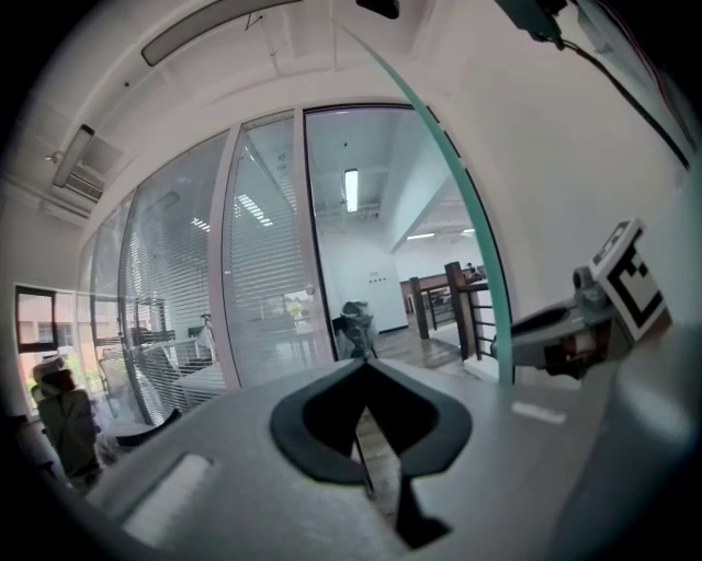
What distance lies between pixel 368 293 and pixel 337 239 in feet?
5.508

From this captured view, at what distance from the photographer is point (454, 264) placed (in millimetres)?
1669

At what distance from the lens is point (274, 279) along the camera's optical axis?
0.593m

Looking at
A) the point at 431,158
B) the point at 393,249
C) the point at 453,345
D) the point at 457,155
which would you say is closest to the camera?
the point at 457,155

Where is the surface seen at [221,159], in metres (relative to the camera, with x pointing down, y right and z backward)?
(-0.647, -0.750, -0.644)

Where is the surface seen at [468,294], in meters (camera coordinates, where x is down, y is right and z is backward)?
(0.190, 1.155, -1.499)

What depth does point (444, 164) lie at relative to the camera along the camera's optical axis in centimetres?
136.9

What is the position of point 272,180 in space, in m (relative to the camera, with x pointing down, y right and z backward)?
(-0.438, -0.383, -0.645)

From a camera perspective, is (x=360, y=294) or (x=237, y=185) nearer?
(x=237, y=185)

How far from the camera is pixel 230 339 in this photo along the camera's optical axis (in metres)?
0.538

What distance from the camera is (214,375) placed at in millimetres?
513

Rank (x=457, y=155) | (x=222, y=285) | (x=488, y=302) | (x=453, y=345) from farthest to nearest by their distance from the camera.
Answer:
(x=453, y=345), (x=488, y=302), (x=457, y=155), (x=222, y=285)

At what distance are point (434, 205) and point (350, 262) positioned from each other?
2698 mm

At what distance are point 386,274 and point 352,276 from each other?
88.3cm

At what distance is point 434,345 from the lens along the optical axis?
2.329 metres

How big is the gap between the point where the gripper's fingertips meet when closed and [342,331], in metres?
1.525

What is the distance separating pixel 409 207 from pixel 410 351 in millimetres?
2287

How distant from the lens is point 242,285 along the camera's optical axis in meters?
0.582

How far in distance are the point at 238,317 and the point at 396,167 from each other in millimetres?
3072

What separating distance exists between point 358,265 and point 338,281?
2.143 ft

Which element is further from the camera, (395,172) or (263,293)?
(395,172)

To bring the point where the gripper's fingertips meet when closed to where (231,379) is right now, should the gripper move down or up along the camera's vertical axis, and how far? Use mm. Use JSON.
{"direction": "down", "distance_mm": 365}

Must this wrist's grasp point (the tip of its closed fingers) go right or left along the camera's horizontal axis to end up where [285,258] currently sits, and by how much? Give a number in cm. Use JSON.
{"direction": "left", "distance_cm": 28.0}

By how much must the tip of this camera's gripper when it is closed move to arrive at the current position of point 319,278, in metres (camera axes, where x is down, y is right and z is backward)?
(-0.042, -0.141, -0.481)

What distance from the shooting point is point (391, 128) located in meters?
2.054

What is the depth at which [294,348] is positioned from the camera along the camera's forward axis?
0.560m
